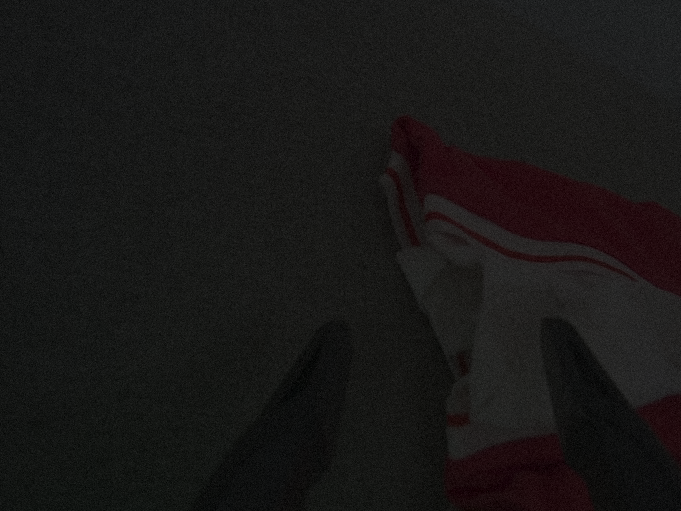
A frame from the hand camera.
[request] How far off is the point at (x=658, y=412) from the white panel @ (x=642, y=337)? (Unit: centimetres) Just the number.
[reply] 4.0
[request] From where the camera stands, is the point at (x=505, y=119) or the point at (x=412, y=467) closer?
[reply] point at (x=412, y=467)
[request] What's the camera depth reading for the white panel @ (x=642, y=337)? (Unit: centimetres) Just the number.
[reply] 15.5
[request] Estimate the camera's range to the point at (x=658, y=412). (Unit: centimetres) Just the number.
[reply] 16.6
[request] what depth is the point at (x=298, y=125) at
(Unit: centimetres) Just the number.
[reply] 19.4
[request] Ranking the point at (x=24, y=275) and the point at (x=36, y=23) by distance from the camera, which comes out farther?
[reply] point at (x=36, y=23)
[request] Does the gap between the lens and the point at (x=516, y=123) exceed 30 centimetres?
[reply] no
